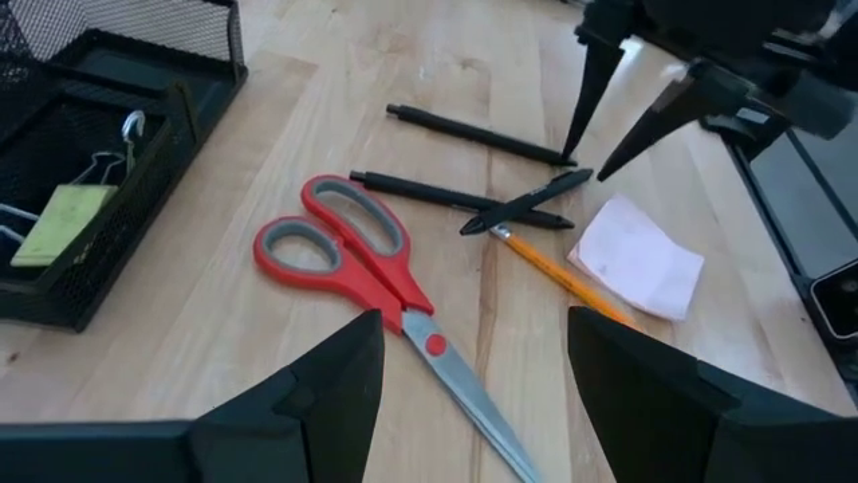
To pan the camera from the scissors located at column 368, row 275 toward the black pen located at column 504, row 212, which way should it not turn, right or left? -> left
Scanning the image left to right, which of the orange pencil located at column 573, row 283 or the scissors located at column 368, row 275 would the arm reach last? -> the orange pencil
To get the orange pencil located at column 573, row 283 out of the picture by the longest sideways route, do I slide it left or right? -> left
